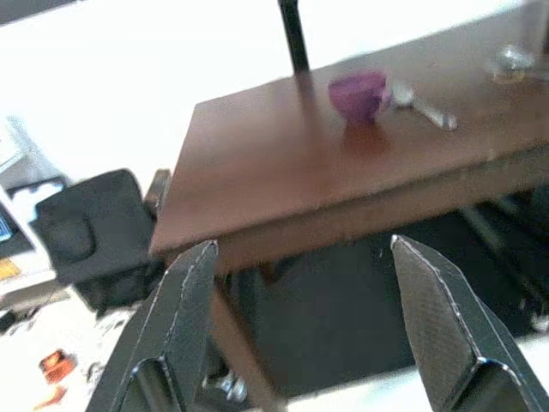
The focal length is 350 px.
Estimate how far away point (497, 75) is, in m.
0.585
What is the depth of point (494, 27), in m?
0.834
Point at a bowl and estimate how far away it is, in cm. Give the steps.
Position in the image: (357, 106)
Opposite edges: (333, 105), (389, 91)
Apparent span = sqrt((389 - 333)**2 + (105 - 91)**2) = 58 px
Real span ~ 9.0 cm
Distance from the camera = focal length * real span / apparent span = 350 * 9.0 / 58 = 54.3 cm
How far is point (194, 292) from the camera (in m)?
0.087
